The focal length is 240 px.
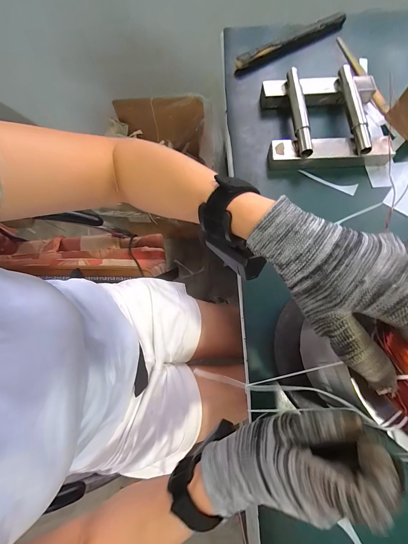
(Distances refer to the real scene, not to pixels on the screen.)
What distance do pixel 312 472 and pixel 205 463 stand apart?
104 millimetres

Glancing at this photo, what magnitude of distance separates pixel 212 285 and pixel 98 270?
0.592 metres

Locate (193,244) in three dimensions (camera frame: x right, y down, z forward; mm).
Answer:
(-46, -120, 1052)

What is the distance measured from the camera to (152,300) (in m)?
0.506

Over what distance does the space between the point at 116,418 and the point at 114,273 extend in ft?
0.993

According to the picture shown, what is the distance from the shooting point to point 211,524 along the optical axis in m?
0.222

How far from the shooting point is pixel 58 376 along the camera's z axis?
0.750ft

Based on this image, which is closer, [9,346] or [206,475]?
[9,346]

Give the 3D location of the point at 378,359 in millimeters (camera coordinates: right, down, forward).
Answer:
(110, 55, 154)

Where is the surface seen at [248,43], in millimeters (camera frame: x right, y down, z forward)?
(98, -508, 542)

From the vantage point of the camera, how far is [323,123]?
46.4 centimetres

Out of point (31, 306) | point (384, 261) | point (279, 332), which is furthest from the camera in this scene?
point (279, 332)

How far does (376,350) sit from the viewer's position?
157 millimetres

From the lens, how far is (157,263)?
0.590 m

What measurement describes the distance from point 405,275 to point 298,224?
0.229 ft

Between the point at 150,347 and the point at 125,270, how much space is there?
0.206 m

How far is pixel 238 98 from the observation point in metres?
0.469

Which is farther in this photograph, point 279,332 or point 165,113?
point 165,113

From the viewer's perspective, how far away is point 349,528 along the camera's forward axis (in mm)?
274

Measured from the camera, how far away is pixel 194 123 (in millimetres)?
952

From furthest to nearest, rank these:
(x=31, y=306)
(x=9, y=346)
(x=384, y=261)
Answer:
(x=31, y=306) > (x=9, y=346) > (x=384, y=261)

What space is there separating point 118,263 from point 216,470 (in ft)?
1.526

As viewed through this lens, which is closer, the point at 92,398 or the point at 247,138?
the point at 92,398
